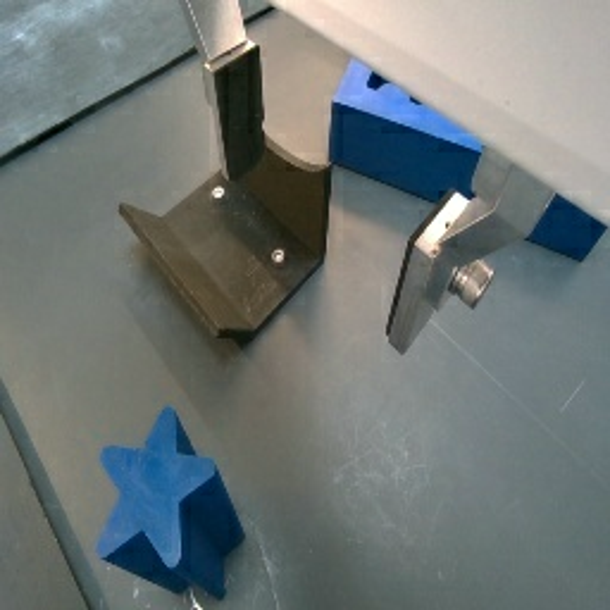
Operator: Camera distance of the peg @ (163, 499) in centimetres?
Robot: 12.9
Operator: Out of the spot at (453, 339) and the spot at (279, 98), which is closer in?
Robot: spot at (453, 339)
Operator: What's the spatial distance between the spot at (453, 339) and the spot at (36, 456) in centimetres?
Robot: 28.9
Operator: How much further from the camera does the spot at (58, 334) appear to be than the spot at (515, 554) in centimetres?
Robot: 6.1
